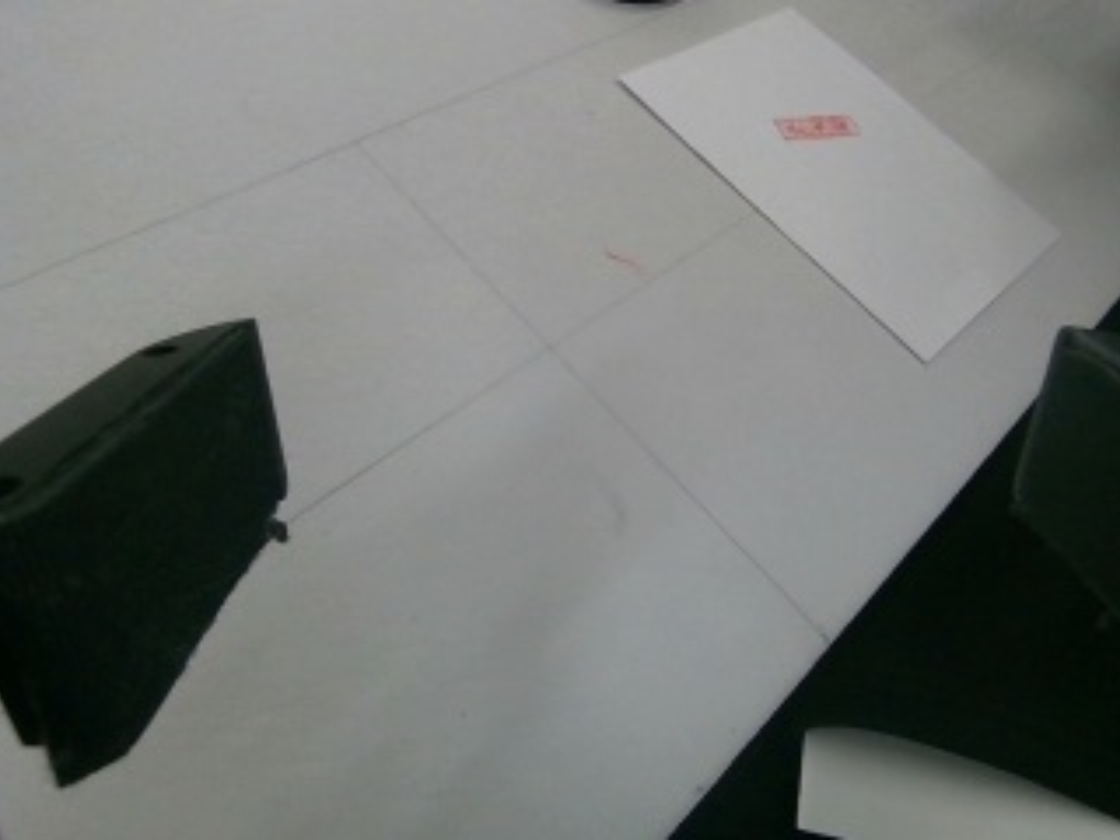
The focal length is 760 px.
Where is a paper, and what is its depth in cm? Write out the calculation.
Pixel: (890, 204)
Endpoints: (714, 43), (992, 298)
Size in pixels = √((992 − 714)² + (298 − 43)²) = 377 px
Real size ≈ 14.4 cm
Distance = focal length × real size / size in pixels = 760 × 14.4 / 377 = 29.0 cm
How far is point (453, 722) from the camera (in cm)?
16.1
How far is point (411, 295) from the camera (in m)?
0.210
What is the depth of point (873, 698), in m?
0.205
